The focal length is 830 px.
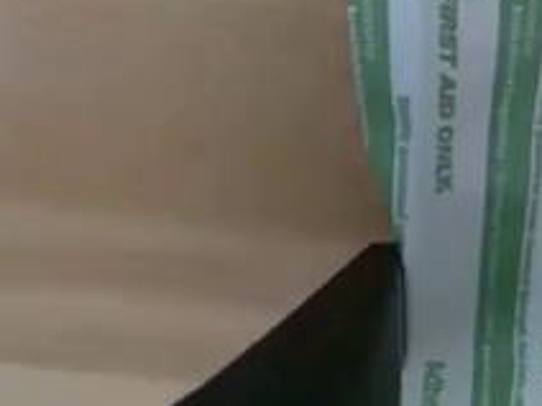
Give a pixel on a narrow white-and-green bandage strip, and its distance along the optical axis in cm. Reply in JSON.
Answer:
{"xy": [484, 162], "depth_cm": 9.8}

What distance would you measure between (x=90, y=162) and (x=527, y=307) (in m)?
0.06

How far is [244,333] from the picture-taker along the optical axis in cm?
12.1

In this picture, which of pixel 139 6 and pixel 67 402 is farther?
pixel 67 402

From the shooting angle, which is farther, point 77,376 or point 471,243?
point 77,376

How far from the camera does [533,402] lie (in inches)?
4.54

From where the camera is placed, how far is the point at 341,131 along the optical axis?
0.351ft

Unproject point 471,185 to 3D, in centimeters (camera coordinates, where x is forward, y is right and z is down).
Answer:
(10.0, 2.5, -0.2)

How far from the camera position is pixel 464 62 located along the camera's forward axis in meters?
0.09

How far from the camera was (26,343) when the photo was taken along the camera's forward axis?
0.410 feet

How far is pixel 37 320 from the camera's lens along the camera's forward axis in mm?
123

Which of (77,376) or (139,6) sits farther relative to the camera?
(77,376)

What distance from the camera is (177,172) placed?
0.11 metres

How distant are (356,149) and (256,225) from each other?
1.7 cm

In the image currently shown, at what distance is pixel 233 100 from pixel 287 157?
1.0 centimetres

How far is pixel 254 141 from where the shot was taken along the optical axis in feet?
0.36

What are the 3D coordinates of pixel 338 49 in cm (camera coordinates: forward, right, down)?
(10.2, 0.9, -1.9)

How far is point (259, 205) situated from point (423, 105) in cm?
2.8
